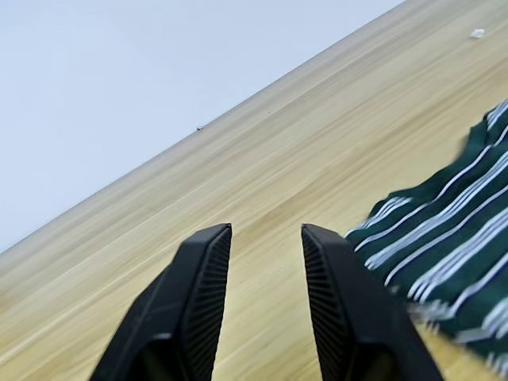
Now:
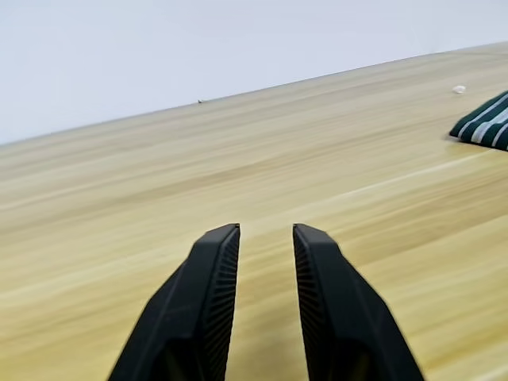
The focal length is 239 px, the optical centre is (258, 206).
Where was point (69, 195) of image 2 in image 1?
[124, 282]
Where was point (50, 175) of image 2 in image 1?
[94, 260]
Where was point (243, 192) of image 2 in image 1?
hidden
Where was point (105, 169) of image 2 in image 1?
[145, 239]
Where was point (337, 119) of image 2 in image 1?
[359, 109]
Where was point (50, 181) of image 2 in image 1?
[97, 268]
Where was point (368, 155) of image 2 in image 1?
[421, 147]
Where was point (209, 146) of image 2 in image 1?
[237, 182]
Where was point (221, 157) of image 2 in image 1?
[256, 193]
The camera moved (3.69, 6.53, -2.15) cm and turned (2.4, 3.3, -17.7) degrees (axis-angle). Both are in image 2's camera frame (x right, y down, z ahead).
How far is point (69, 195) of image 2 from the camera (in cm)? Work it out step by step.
Same point in image 1: (124, 282)
Lens distortion: small
Without the rotation = (124, 282) rotated by (-2.4, -3.3, 17.7) degrees = (84, 247)
Shift in y = 247 - 195 = 52 px
Pixels from centre = 247 - 206 = 41 px
Depth = (focal length * move down - pixels from centre * move ahead) / shift = (239 * 6.53 - 41 * (-2.15)) / 52 = (1560.67 - (-88.15)) / 52 = 1648.82 / 52 = 31.7 cm
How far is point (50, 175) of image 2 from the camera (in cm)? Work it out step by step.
Same point in image 1: (94, 260)
Lens distortion: small
Without the rotation = (94, 260) rotated by (-2.4, -3.3, 17.7) degrees = (61, 216)
Shift in y = 216 - 175 = 41 px
Pixels from centre = 216 - 206 = 10 px
Depth = (focal length * move down - pixels from centre * move ahead) / shift = (239 * 6.53 - 10 * (-2.15)) / 41 = (1560.67 - (-21.5)) / 41 = 1582.17 / 41 = 38.6 cm
